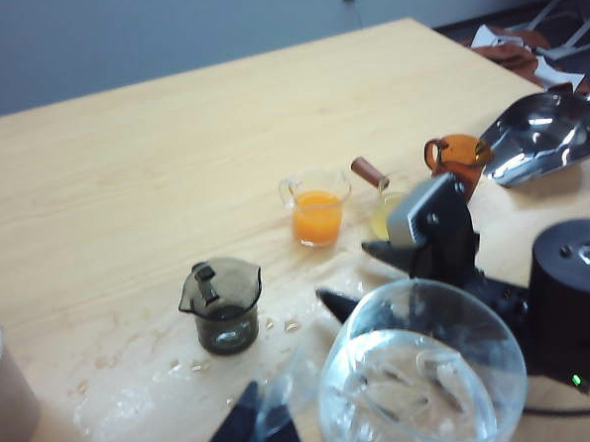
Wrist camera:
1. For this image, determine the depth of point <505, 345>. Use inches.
6.5
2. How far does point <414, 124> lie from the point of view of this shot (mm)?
618
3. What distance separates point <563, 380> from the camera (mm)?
288
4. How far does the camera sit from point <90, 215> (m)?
0.476
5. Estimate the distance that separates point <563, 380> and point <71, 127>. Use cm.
58.7
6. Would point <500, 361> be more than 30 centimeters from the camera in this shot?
No.
